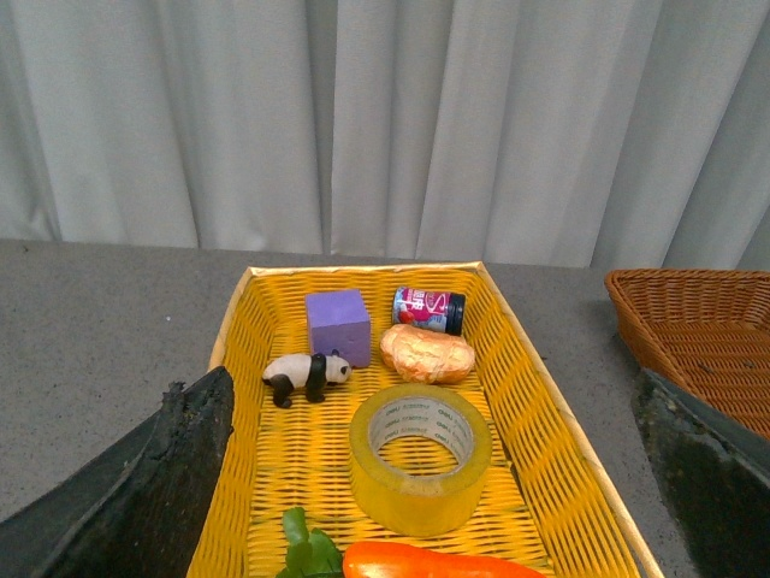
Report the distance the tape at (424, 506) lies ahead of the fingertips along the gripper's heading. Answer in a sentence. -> Measured along the approach axis, the fingertips are short of the tape at (424, 506) by 135 mm.
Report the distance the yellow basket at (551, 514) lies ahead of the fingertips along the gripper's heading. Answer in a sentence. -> Measured along the approach axis, the fingertips are short of the yellow basket at (551, 514) by 147 mm.
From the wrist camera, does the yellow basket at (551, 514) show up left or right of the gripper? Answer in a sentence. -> With respect to the fingers, the yellow basket at (551, 514) is located on the right.
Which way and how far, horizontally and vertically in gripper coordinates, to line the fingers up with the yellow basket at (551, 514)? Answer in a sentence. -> To center the yellow basket at (551, 514) on the tool axis, the gripper moves 114 mm right and 251 mm down.
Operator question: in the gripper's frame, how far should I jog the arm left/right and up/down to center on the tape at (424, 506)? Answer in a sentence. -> To center the tape at (424, 506) on the tool axis, the gripper moves 18 mm right and 224 mm down.
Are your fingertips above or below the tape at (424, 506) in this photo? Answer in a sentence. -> The fingertips appear above the tape at (424, 506) in the photo.
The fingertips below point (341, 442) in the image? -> No.
